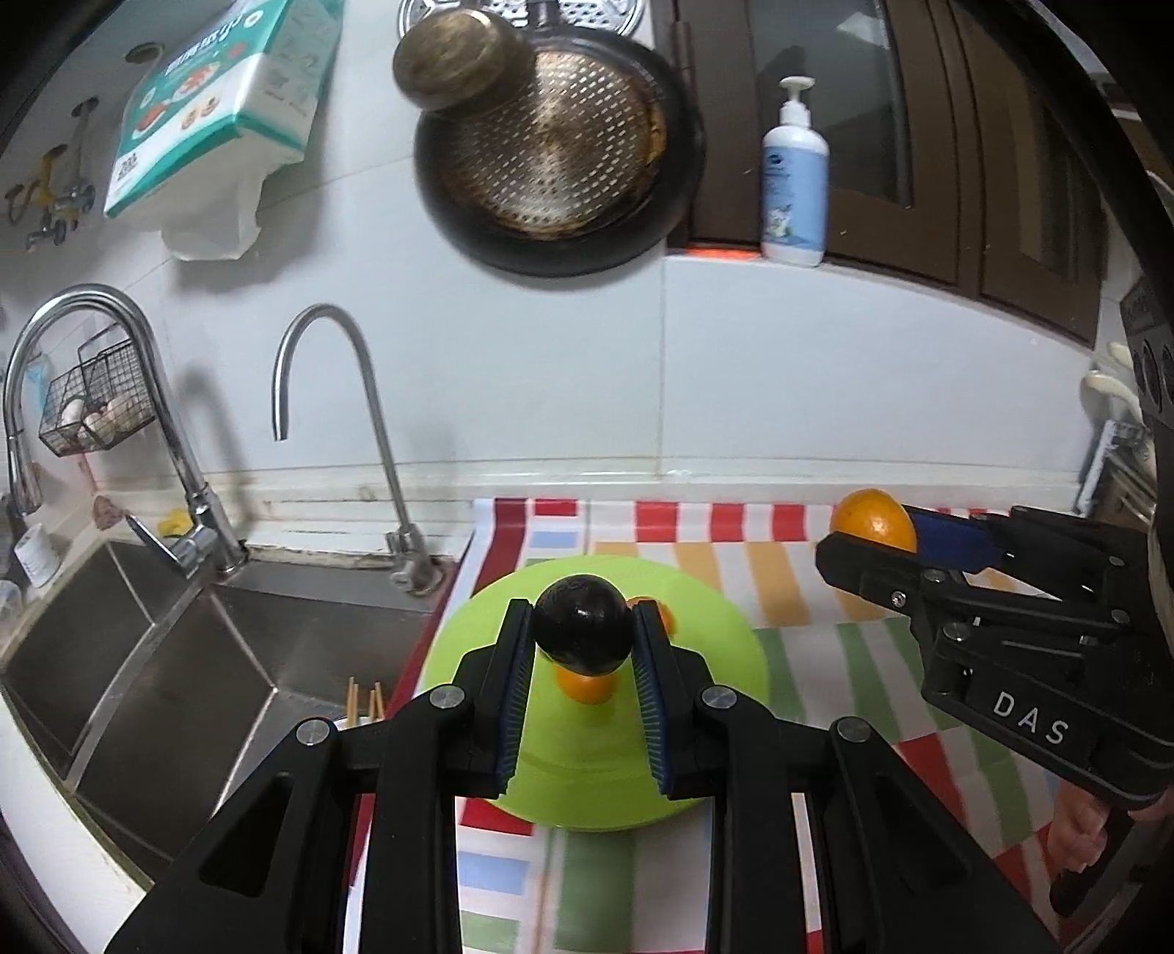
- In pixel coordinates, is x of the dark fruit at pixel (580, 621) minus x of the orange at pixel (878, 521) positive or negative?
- negative
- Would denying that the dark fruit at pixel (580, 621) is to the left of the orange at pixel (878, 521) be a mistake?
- yes
